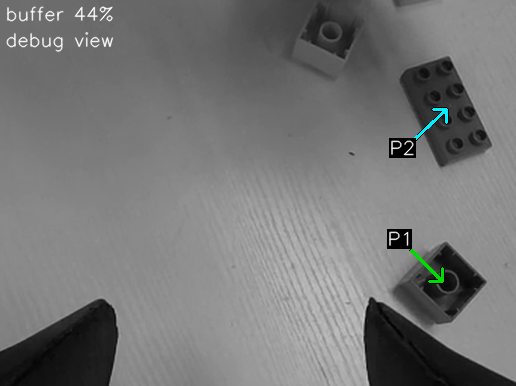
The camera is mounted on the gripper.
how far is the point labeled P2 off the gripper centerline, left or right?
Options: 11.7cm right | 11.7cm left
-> 11.7cm right
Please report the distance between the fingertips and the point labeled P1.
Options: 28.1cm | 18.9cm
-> 18.9cm
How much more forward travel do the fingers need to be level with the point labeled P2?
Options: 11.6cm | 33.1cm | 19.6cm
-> 19.6cm
